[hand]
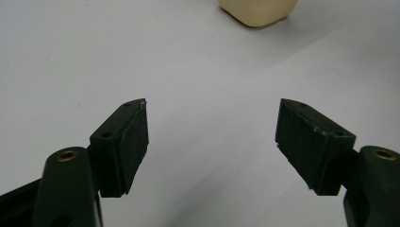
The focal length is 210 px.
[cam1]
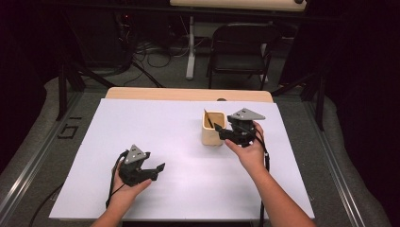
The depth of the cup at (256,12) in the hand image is 236 mm.
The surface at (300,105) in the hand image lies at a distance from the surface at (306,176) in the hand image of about 32 mm.
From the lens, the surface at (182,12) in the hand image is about 272 mm away.
